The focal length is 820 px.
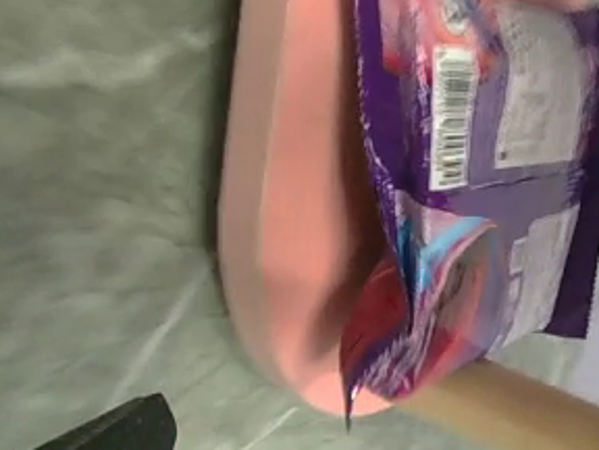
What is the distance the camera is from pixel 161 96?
0.724 ft

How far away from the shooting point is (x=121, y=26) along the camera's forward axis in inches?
8.11

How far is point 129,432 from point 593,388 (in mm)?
551

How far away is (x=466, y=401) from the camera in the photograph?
0.272 m

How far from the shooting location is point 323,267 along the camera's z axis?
0.246m

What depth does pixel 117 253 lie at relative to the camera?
224 millimetres

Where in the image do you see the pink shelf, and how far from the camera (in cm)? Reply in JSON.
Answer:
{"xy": [294, 90], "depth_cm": 21.5}

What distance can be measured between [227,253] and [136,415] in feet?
0.318

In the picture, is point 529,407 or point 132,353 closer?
point 132,353

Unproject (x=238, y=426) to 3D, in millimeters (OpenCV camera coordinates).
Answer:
(-21, 70, 285)

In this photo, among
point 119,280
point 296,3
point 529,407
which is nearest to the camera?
point 296,3

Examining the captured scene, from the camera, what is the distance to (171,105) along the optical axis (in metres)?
0.224

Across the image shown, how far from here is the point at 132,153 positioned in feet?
0.718

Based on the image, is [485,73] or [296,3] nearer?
[296,3]

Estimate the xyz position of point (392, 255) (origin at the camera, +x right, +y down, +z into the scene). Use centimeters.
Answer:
(2.7, 0.9, 24.1)

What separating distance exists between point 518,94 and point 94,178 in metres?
0.122

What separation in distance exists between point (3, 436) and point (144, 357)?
0.044m

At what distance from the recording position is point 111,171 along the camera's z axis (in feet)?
0.706
